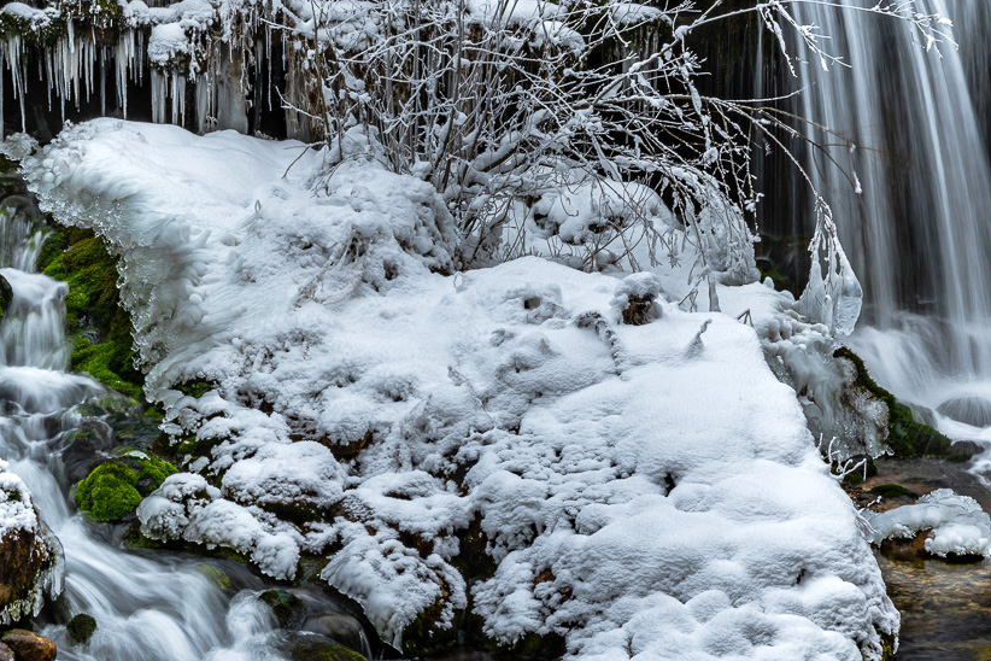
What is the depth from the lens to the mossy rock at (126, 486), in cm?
684.4
